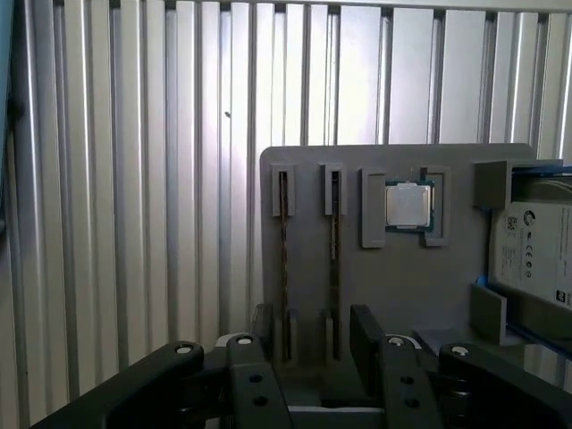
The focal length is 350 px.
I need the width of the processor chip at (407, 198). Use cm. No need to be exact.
3 centimetres
